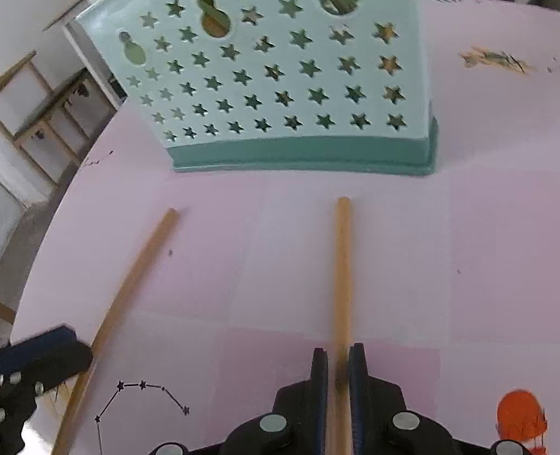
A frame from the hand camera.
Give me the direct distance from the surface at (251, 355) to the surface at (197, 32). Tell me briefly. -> Roughly 15.5 centimeters in a straight line.
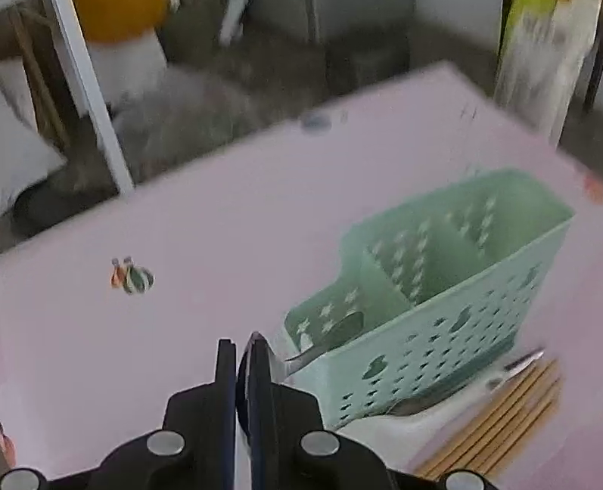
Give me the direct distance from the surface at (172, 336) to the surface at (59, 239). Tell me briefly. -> Roughly 20.2 centimeters in a straight line.
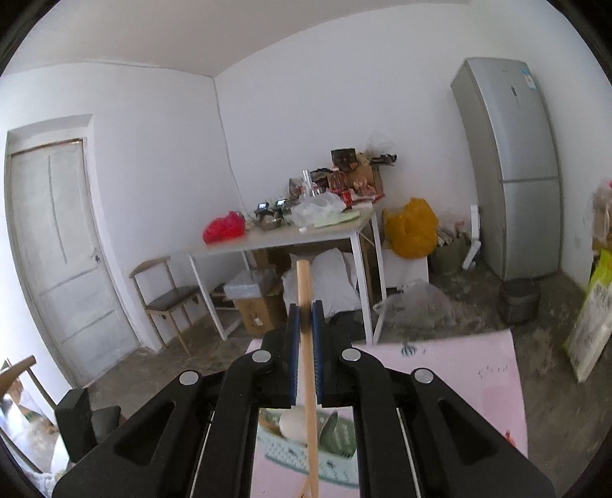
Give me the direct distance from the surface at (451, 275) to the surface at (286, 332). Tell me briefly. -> Roughly 197.4 centimeters in a straight line.
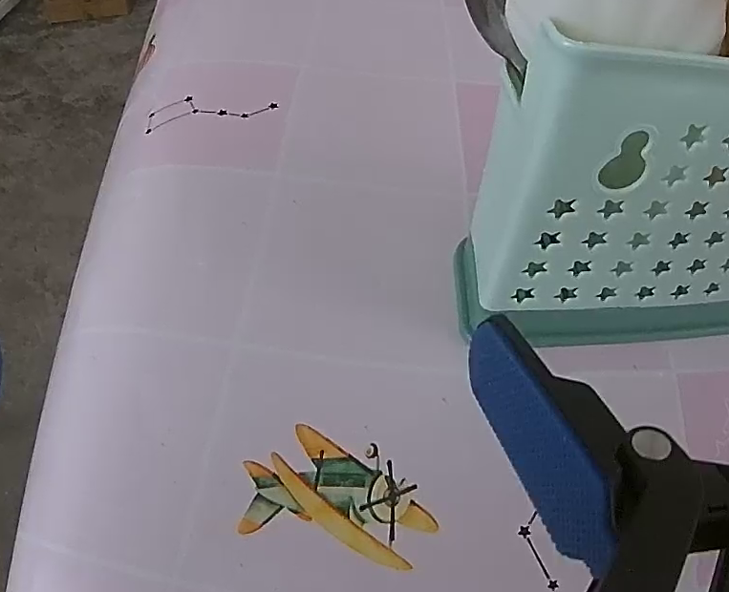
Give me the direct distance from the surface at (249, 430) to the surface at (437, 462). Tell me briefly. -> Roughly 7.1 centimeters in a straight line.
